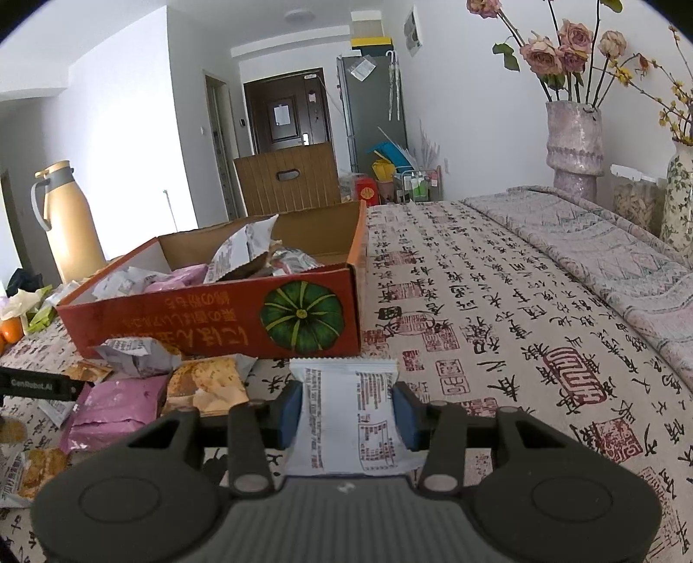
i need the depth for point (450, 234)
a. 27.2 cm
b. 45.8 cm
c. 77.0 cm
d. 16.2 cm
b
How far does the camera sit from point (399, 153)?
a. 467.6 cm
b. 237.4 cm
b
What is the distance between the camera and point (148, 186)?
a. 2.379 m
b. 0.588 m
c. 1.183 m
a
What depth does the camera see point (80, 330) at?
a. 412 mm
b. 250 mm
b
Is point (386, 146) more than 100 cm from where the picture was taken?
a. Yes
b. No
a
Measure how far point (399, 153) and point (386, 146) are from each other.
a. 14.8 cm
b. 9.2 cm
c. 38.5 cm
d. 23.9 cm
a
